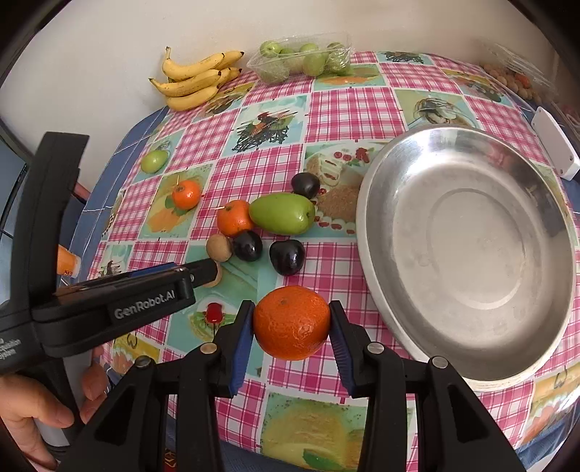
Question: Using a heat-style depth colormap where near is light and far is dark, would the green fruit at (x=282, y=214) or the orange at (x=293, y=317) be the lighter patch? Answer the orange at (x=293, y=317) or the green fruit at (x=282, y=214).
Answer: The orange

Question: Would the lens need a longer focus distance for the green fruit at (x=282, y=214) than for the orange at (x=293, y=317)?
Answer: Yes

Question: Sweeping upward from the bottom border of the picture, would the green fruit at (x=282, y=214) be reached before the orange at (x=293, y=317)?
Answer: No

